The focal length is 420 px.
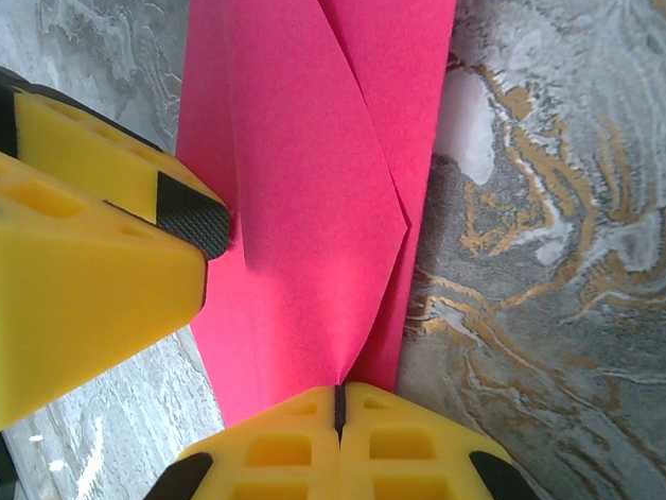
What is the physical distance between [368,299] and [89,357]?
2.05 inches

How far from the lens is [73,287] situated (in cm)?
6.4

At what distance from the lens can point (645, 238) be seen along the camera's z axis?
61mm

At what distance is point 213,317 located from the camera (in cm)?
12.8

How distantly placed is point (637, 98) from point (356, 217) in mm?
50

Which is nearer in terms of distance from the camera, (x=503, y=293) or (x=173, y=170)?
(x=503, y=293)

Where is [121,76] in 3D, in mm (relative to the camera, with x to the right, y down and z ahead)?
(-79, -65, 154)

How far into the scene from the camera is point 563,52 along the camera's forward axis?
66 mm

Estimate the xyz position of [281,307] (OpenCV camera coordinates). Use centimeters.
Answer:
(-1.2, 1.4, 10.0)

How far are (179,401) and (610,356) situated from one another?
133 mm

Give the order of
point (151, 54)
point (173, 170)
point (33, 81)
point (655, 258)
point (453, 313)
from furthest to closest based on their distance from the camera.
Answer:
point (33, 81) → point (151, 54) → point (173, 170) → point (453, 313) → point (655, 258)

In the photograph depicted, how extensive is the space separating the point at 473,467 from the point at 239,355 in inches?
3.10

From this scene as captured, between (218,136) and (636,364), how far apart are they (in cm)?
10.9

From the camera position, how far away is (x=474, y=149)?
76 millimetres

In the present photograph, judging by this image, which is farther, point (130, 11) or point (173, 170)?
point (130, 11)

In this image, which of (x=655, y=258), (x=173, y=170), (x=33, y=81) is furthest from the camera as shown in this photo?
(x=33, y=81)

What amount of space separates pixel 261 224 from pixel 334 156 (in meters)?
0.026

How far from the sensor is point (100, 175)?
0.110 metres

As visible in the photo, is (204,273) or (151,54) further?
(151,54)

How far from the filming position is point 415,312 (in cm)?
8.6

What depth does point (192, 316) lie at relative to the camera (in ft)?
0.281

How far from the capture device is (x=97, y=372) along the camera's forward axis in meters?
0.072

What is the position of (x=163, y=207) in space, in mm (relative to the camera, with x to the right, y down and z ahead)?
(-46, -12, 113)
